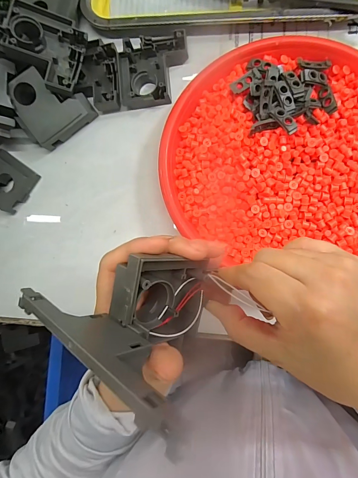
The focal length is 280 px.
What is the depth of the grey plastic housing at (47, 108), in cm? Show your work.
Edges: (23, 71), (72, 136)
True size ~ 9.4 cm
Size in the image = sqrt((72 - 23)**2 + (136 - 71)**2) = 81 px
Distance from the camera = focal length * true size / size in the image = 280 * 9.4 / 81 = 32.5 cm
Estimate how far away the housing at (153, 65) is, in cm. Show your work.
Edges: (147, 36), (147, 108)
True size ~ 8.4 cm
Size in the image = 108 - 36 = 72 px
Distance from the camera = focal length * true size / size in the image = 280 * 8.4 / 72 = 32.7 cm
